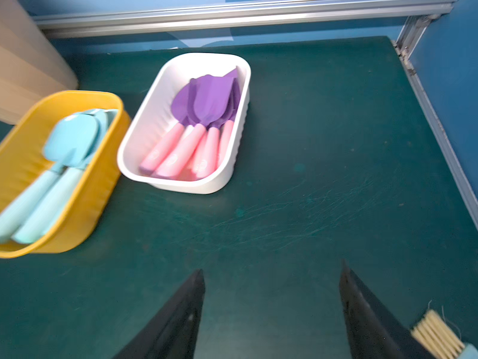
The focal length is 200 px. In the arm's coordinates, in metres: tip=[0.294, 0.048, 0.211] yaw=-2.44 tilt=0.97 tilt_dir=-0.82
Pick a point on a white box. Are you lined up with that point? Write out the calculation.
White box: pixel (153, 120)
Where the gripper would land if it went straight down: (280, 287)
Error right in the picture ≈ -0.216 m
Error up in the picture ≈ 0.239 m
Picture right, in the arm's axes = (cos(yaw), sin(yaw)) = (cos(-2.44), sin(-2.44)) = (-0.764, -0.645)
Picture up, in the arm's axes = (-sin(yaw), cos(yaw)) = (0.645, -0.764)
Move = error right * picture right + error up * picture up = -0.216 * (-0.764, -0.645) + 0.239 * (0.645, -0.764) = (0.319, -0.043) m
Target = tip + move = (0.294, 0.048) + (0.319, -0.043) = (0.613, 0.005) m
Distance to move = sqrt(0.319^2 + (-0.043)^2) = 0.322 m
Lined up (within 0.02 m)? 0.322 >= 0.02, so no
